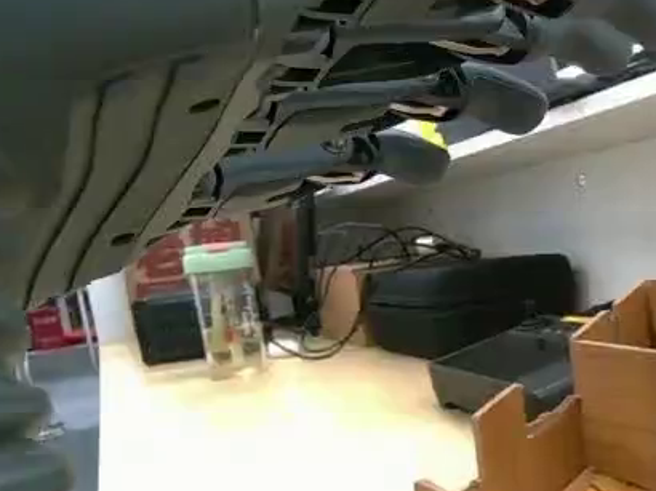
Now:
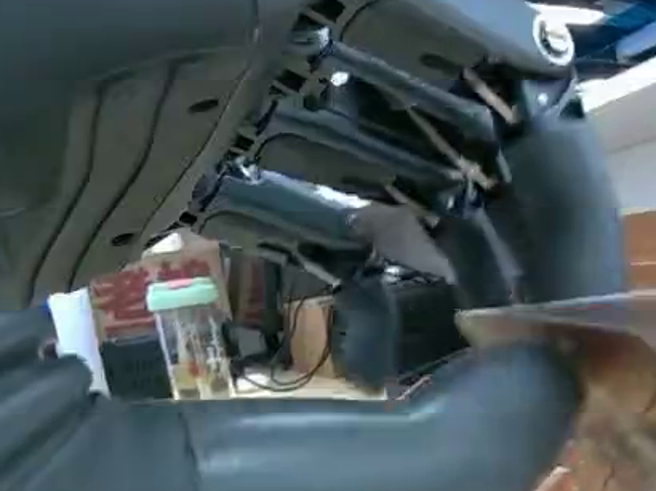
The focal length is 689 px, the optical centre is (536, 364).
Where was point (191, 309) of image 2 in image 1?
[226, 274]
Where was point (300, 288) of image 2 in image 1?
[333, 253]
